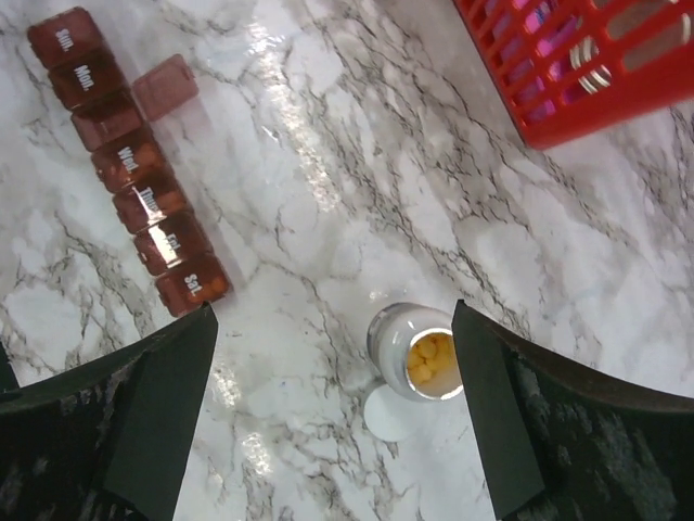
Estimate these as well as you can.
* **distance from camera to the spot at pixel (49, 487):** 6.8 centimeters
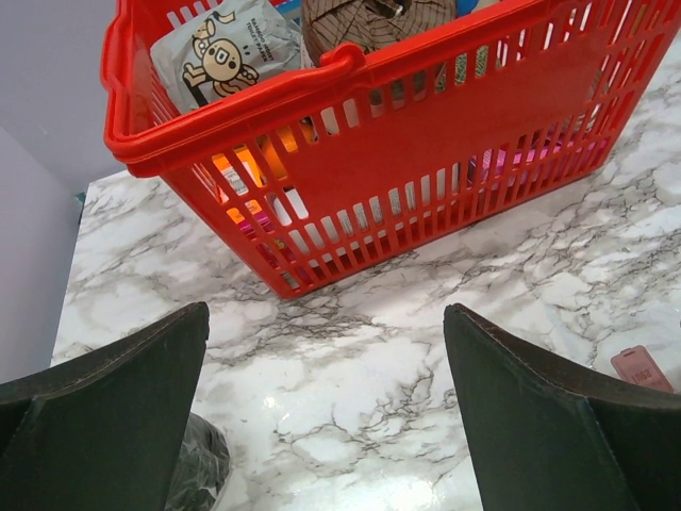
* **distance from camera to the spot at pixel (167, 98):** 38.1 centimeters
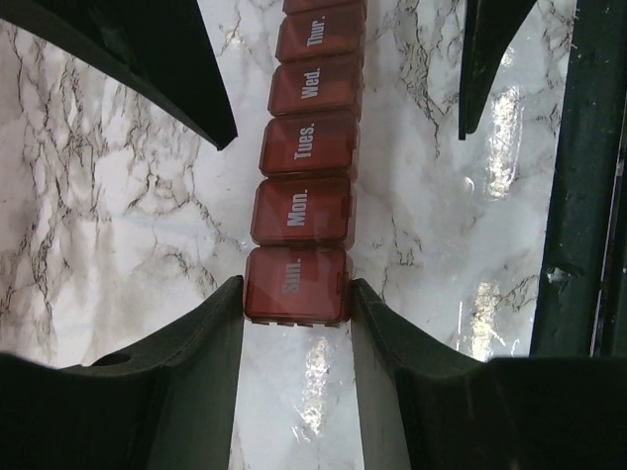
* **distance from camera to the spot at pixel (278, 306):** 13.7 centimeters
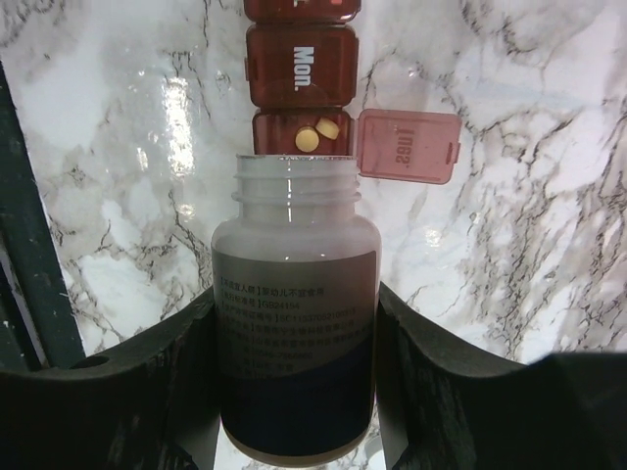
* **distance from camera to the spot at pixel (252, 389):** 10.3 centimeters
